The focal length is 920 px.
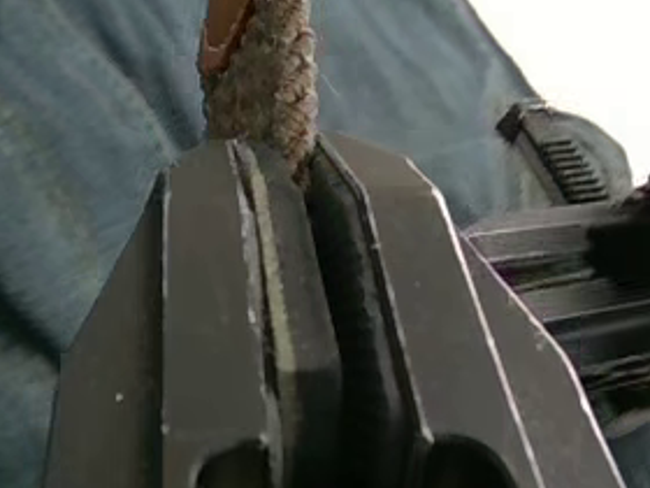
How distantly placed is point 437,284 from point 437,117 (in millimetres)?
264

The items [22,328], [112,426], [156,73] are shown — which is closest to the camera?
[112,426]

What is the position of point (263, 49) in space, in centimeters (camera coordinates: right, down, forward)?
(-0.7, -2.2, 10.1)

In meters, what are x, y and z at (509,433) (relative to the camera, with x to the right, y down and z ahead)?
(0.011, 0.012, 0.061)

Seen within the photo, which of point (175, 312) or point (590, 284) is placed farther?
point (590, 284)

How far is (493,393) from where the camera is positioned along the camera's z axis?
63 mm

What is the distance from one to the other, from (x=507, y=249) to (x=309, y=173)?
0.110 metres

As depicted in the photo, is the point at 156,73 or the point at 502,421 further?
the point at 156,73

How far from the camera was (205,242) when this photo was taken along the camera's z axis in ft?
0.225

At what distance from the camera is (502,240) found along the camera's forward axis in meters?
0.189

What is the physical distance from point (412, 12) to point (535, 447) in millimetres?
314

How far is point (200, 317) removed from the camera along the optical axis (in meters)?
0.063

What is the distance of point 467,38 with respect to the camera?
1.240 ft

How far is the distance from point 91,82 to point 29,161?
0.111 ft

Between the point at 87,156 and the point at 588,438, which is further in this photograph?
the point at 87,156

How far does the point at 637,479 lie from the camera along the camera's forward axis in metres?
0.268

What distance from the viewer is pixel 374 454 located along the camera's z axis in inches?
2.49

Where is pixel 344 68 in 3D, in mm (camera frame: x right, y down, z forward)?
(6, -58, 302)

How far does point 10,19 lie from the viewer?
0.196 metres

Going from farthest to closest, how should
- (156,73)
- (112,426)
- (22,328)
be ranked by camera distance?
(156,73), (22,328), (112,426)

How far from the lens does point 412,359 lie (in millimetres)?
63

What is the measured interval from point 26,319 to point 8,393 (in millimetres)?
15
